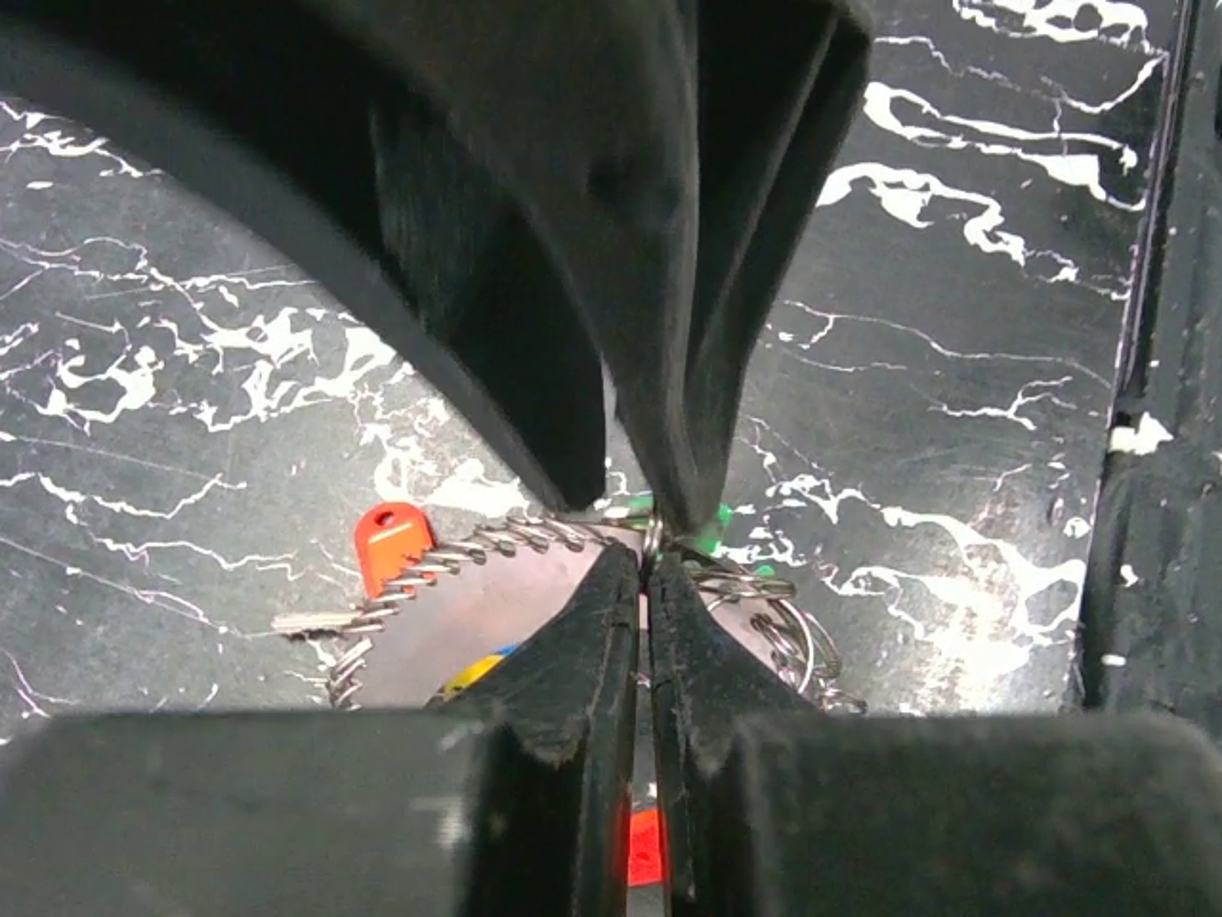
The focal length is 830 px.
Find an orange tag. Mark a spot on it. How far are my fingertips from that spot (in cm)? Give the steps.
Where the fingertips would meet: pixel (641, 565), depth ≈ 14.9 cm
Orange tag: pixel (392, 530), depth ≈ 25.2 cm
Ahead = object depth - fingertip depth = 25.2 - 14.9 = 10.3 cm
Right of the fingertips ≈ -7.8 cm
Down from the fingertips ≈ 0.2 cm
Distance = √(ahead² + right² + down²) = √(10.3² + (-7.8)² + 0.2²) = 12.9 cm
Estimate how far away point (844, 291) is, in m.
0.28
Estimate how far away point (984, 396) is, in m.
0.26
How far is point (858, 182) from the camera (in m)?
0.30
